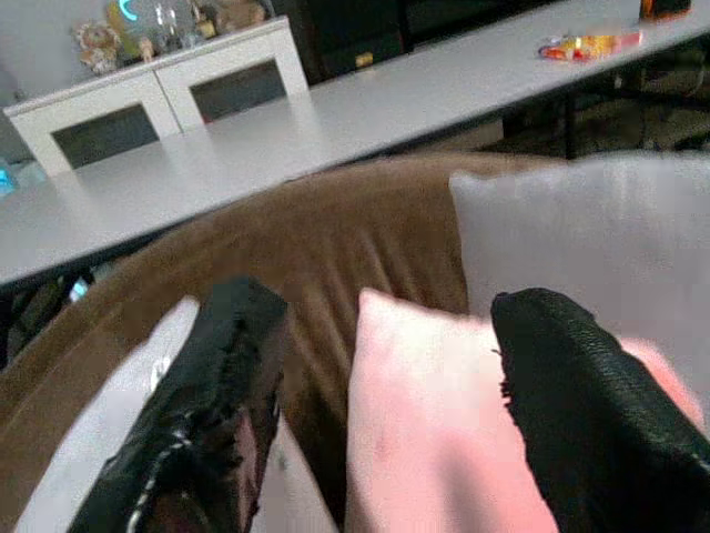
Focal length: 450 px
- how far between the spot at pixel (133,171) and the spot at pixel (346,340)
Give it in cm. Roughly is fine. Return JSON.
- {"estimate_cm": 63}
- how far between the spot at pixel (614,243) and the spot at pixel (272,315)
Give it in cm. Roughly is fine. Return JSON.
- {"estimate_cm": 29}
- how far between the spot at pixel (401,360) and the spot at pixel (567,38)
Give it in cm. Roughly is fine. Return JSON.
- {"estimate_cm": 86}
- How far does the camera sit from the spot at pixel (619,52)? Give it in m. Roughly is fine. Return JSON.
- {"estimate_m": 0.73}
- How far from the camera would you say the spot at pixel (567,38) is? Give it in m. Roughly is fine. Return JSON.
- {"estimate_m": 0.90}
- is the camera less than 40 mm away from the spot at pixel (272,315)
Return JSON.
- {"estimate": false}
